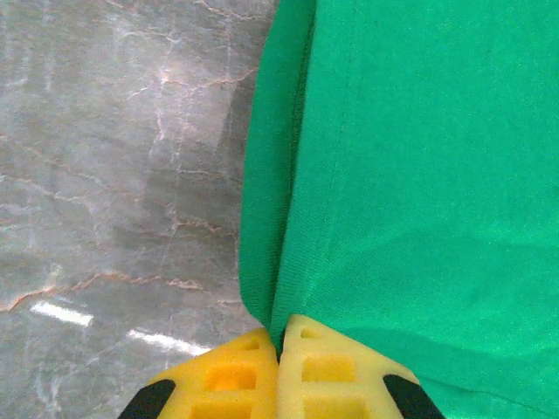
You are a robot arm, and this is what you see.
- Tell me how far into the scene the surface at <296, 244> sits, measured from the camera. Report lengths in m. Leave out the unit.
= 0.11
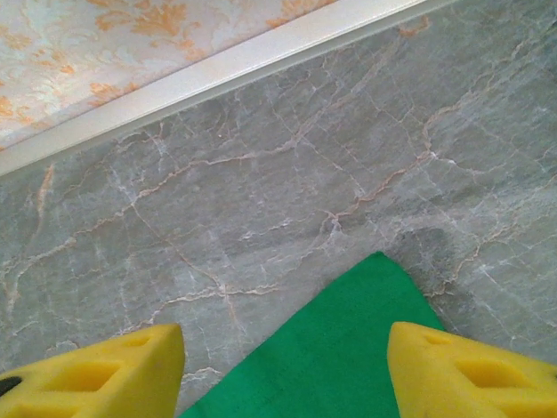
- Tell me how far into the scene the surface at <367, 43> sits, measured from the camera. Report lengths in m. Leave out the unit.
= 0.17
